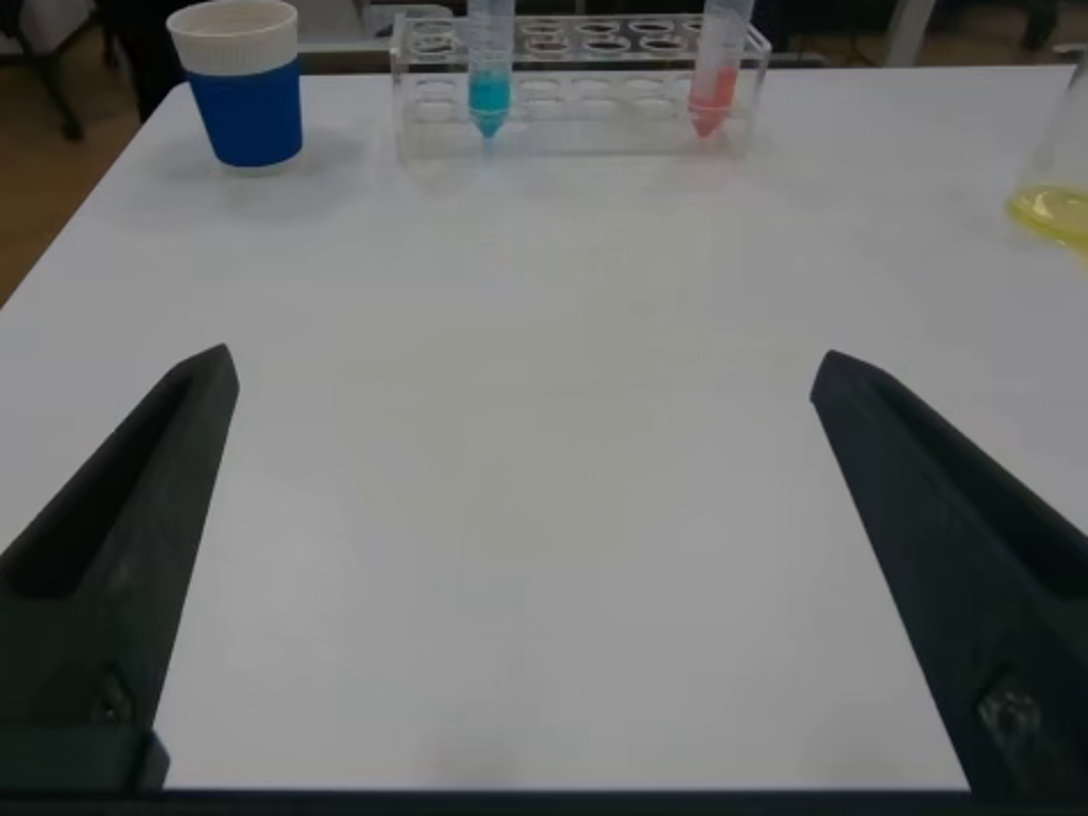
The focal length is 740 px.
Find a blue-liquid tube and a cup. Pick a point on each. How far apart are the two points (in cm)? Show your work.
Blue-liquid tube: at (492, 65), depth ~ 46.1 cm
Cup: at (234, 35), depth ~ 41.2 cm
Difference across the image ~ 14.7 cm
Depth difference = 46.1 - 41.2 = 4.9 cm
Distance = sqrt(difference across the image**2 + depth difference**2) = sqrt(14.7**2 + 4.9**2) = 15.5 cm
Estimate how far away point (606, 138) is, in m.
0.511
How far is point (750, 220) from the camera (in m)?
0.439
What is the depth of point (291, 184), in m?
0.477
